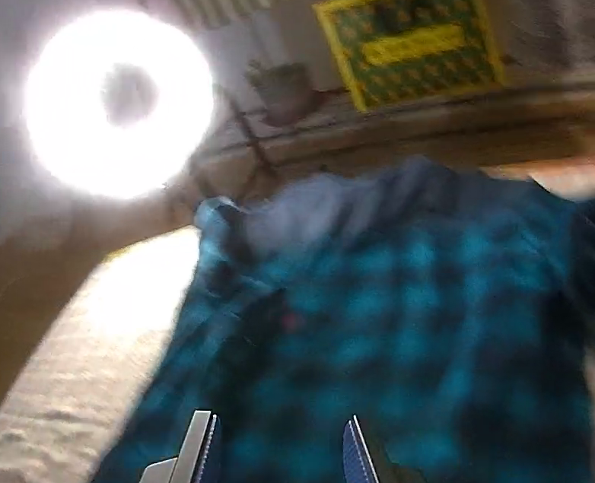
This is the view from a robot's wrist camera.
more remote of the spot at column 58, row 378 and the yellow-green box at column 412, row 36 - The yellow-green box at column 412, row 36.
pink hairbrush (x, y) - Pink hairbrush not found.
